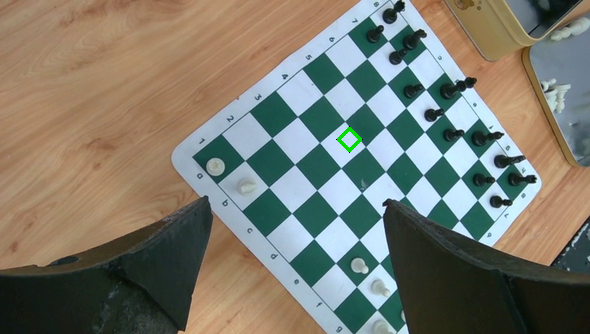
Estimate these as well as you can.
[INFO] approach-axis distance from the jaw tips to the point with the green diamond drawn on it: 15.9 centimetres.
